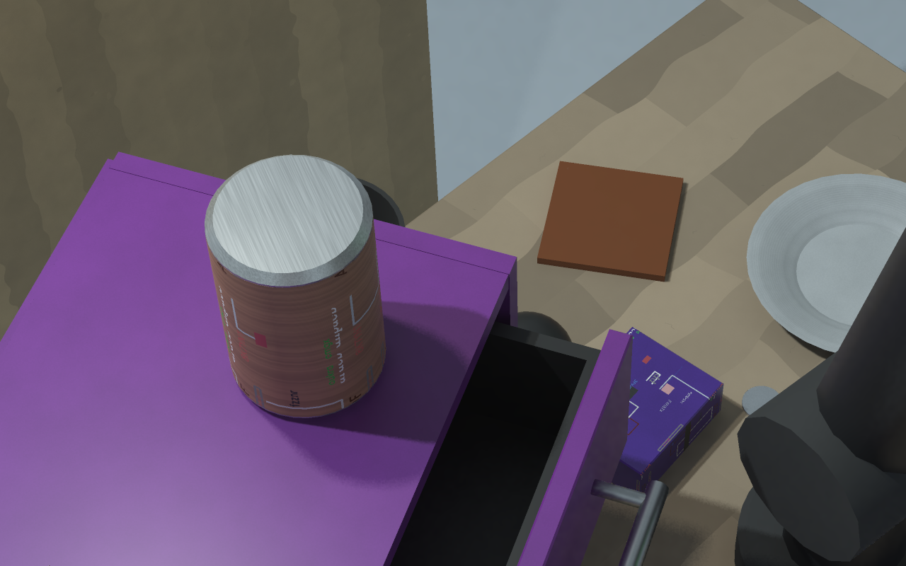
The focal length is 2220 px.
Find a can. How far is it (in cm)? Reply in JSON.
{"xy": [297, 284], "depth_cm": 95.0}
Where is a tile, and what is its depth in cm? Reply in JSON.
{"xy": [611, 221], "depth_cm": 138.8}
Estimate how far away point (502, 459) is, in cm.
114.5
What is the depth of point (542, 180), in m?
1.417
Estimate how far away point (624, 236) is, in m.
1.380
